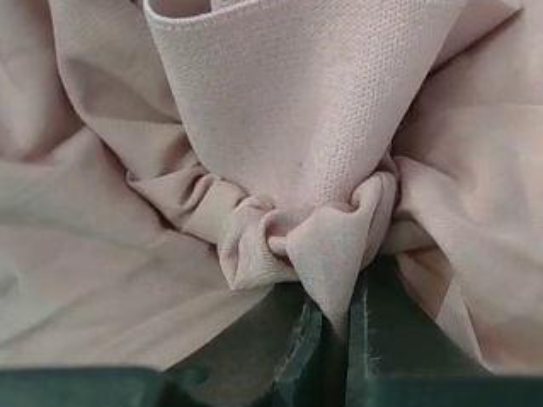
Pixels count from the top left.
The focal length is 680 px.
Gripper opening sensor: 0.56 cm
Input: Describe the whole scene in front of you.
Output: Soft, light pink cloth fills most of the view, with loose folds spreading out to the left and right. Near the middle it is twisted into a knot, with a smoother textured section rising above it and a pointed end hanging below. Dark gripper fingers reach in from the bottom edge, close to the hanging end.
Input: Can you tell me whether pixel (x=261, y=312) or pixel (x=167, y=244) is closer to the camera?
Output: pixel (x=261, y=312)
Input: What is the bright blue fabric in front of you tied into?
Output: The fabric is pale pink; it's tied in a knot.
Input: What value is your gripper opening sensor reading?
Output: The gripper opening sensor reads 0.56 cm.
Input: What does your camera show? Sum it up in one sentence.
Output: It shows pale pink fabric bunched up and tied in a knot, with dark gripper fingers at the bottom of the view.
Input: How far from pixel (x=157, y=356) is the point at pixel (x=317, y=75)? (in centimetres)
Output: 6.9 cm
